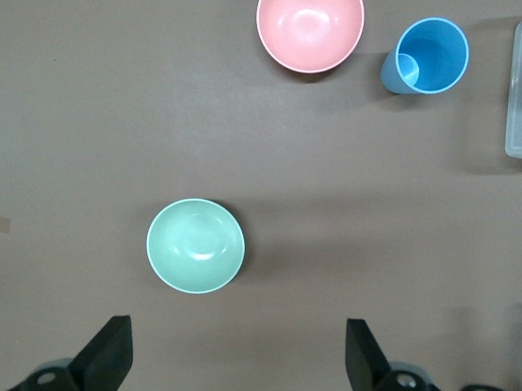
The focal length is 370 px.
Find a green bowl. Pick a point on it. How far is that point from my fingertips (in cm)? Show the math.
Where the fingertips would meet: at (242, 326), depth: about 16.4 cm
Green bowl: at (195, 241), depth: about 54.9 cm
Ahead = object depth - fingertip depth = 54.9 - 16.4 = 38.5 cm
Right of the fingertips: about -9.6 cm
Down from the fingertips: about 1.2 cm
Total distance = sqrt(ahead^2 + right^2 + down^2) = sqrt(38.5^2 + (-9.6)^2 + 1.2^2) = 39.7 cm
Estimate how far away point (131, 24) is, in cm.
51.1
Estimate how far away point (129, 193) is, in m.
0.546
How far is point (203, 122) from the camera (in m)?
0.529
